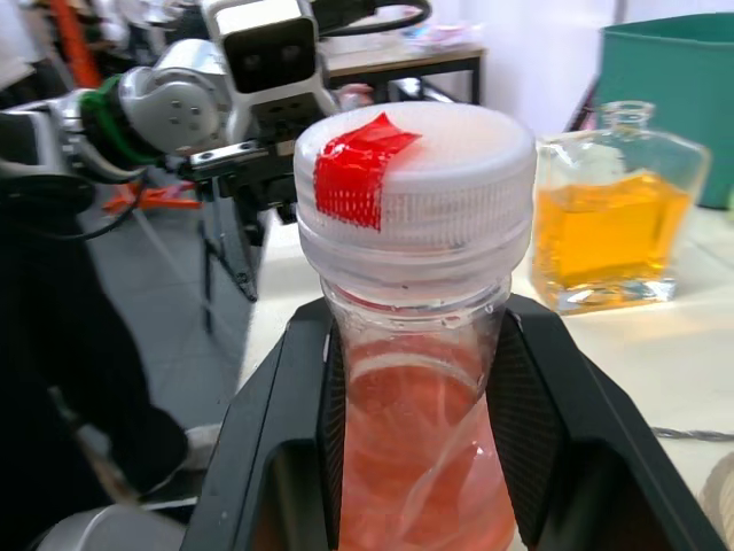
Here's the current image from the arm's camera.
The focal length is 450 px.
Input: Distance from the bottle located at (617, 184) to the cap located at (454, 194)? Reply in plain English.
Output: It's about 10.8 inches.
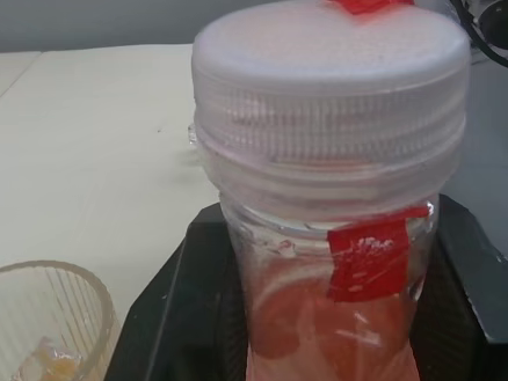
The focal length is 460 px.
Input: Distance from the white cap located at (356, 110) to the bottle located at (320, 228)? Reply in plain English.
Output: It's about 0.6 inches.
